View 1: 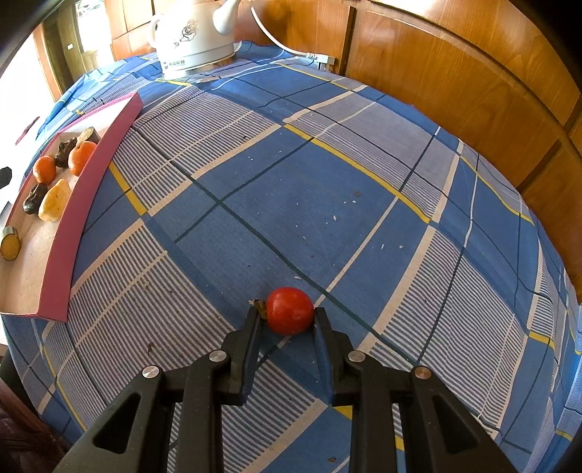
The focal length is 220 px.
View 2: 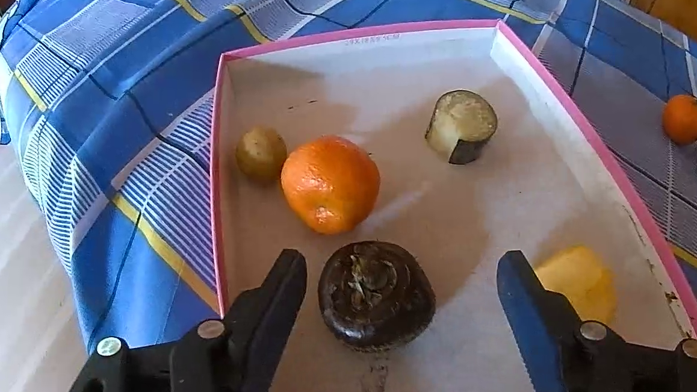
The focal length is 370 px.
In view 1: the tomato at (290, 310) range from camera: 10.9 cm
